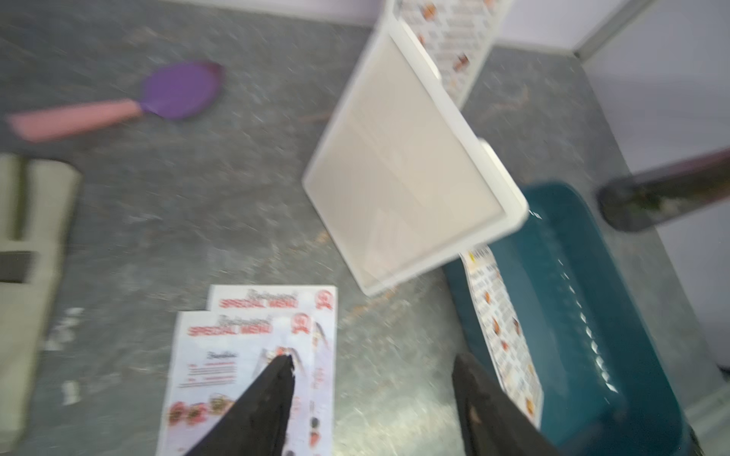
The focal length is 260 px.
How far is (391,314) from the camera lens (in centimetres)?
33.7

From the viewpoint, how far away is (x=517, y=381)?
29.3cm

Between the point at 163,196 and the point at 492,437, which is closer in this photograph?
the point at 492,437

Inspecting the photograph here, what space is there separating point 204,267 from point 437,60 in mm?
378

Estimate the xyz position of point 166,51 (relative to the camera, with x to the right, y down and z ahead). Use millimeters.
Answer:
(-280, -226, 355)

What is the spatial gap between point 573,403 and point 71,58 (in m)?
0.80

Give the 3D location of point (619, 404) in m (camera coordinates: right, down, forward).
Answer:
(0.370, 0.248, 0.376)

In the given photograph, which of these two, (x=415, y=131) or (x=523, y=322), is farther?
(x=523, y=322)

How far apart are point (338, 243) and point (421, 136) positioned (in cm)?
17.9

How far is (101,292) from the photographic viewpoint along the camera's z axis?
26.2 centimetres

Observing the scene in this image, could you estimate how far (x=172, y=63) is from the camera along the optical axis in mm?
352

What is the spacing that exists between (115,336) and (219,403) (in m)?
0.12

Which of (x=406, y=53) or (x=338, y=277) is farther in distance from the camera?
(x=338, y=277)

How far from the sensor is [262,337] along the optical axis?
11.37 inches

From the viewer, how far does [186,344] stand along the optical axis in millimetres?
269

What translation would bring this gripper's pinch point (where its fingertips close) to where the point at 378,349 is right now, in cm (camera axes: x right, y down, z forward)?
(1.2, 9.6, 22.5)

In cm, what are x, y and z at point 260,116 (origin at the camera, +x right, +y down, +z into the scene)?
(-15.4, -14.6, 36.6)

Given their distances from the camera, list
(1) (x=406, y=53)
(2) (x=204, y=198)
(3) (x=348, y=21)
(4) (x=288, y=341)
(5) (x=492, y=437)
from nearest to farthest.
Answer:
(5) (x=492, y=437)
(1) (x=406, y=53)
(4) (x=288, y=341)
(2) (x=204, y=198)
(3) (x=348, y=21)

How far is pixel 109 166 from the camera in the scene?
297mm

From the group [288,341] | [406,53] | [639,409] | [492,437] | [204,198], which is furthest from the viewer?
[639,409]

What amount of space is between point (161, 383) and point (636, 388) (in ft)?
1.97

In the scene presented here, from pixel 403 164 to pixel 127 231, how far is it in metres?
0.31

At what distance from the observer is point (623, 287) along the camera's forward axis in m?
0.36

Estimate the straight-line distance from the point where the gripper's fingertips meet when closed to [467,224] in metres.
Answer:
0.13

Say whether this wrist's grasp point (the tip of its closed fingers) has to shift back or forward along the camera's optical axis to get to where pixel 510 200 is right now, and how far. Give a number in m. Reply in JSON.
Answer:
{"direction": "forward", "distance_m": 0.071}

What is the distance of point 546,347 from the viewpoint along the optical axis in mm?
384

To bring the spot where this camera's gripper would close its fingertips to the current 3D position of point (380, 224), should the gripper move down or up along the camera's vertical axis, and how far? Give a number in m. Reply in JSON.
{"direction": "up", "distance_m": 0.050}
